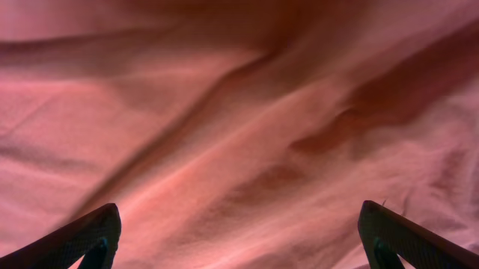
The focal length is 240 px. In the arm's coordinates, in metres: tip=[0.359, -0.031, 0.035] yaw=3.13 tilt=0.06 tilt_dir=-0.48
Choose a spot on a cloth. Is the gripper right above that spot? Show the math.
Cloth: at (238, 115)
Going straight down, the gripper lands at: (241, 162)
Offset right in the image ~ -0.002 m
Offset up in the image ~ 0.029 m
Image right, in the arm's axes = (cos(yaw), sin(yaw)) = (cos(3.13), sin(3.13)) = (-1.000, 0.012)
Image up, in the arm's axes = (-sin(yaw), cos(yaw)) = (-0.012, -1.000)
Move = offset right * image right + offset up * image up = -0.002 * (-1.000, 0.012) + 0.029 * (-0.012, -1.000) = (0.002, -0.029) m
Target = tip + move = (0.359, -0.031) + (0.002, -0.029) = (0.361, -0.060) m
Length of the move = sqrt(0.002**2 + (-0.029)**2) = 0.029 m
Lined up (within 0.02 m)? 0.029 >= 0.02, so no
